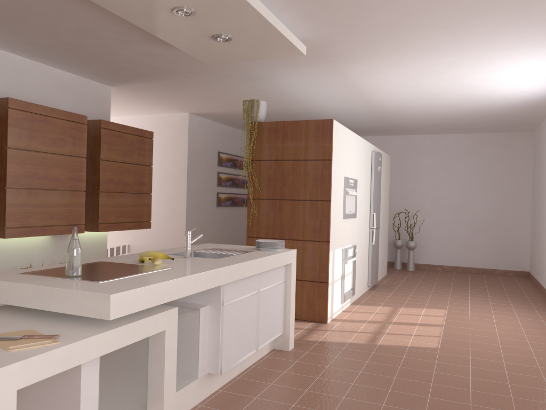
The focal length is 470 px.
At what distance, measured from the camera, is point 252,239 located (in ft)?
16.2

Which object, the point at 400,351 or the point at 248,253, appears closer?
the point at 248,253

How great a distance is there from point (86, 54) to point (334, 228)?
2.89 meters

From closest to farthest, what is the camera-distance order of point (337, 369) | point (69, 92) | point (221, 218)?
1. point (337, 369)
2. point (69, 92)
3. point (221, 218)

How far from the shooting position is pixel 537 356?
3774 millimetres

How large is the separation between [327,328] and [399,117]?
12.8 ft

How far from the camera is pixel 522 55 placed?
4.07 meters

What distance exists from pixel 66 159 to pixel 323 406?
3372 millimetres

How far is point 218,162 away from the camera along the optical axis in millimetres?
8124

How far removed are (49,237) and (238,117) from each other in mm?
3614

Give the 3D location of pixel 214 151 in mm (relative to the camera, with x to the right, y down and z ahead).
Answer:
(-997, -897, 7997)

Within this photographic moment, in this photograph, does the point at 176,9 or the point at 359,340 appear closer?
the point at 176,9

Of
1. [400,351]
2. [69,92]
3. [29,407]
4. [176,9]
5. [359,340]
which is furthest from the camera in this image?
[69,92]

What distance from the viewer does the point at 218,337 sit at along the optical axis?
279 cm

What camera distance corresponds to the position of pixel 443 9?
3170mm

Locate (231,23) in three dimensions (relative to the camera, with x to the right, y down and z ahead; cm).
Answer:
(-28, -121, 315)

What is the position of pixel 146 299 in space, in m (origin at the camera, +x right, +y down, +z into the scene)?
(-0.55, 0.41, 2.04)

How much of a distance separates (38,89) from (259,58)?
7.77 ft

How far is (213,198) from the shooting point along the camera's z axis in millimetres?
8013

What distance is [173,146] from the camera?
735 centimetres

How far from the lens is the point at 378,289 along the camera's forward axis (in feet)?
21.5

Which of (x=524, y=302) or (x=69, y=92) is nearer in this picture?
(x=69, y=92)

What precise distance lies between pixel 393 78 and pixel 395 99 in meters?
1.00
